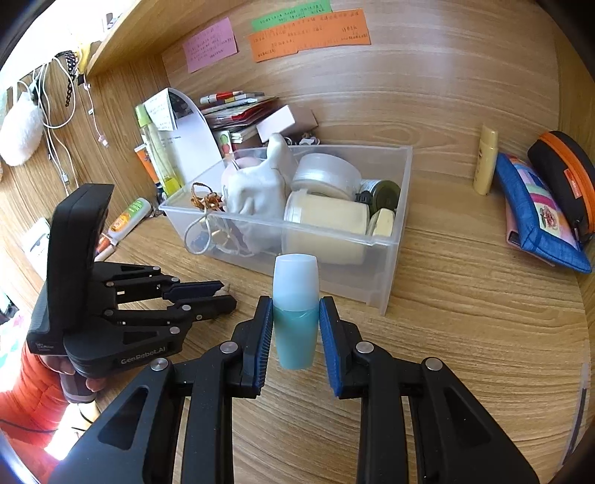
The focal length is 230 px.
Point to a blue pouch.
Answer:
[535,219]

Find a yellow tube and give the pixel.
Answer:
(485, 164)

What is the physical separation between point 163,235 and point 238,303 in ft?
0.72

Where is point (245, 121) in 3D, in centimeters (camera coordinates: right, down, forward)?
(-7.4, -19.4, 31.4)

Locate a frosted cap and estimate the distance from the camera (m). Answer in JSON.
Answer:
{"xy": [296, 282], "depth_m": 0.116}

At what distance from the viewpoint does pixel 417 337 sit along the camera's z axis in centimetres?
14.7

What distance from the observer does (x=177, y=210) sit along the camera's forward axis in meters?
0.22

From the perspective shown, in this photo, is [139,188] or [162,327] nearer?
[162,327]

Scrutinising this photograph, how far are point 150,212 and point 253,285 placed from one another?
342mm

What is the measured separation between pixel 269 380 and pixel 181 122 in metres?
0.40

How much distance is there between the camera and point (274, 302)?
0.389 ft

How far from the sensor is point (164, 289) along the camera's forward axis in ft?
0.58

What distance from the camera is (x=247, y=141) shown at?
1.119ft

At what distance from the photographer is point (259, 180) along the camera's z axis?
7.45 inches

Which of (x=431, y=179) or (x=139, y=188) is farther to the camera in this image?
(x=139, y=188)

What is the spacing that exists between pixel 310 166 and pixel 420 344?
17.1 centimetres

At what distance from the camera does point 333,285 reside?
6.98 inches

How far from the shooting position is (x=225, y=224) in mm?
184

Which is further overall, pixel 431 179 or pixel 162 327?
pixel 431 179

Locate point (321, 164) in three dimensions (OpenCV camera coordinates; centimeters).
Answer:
(2.4, -7.1, 18.7)
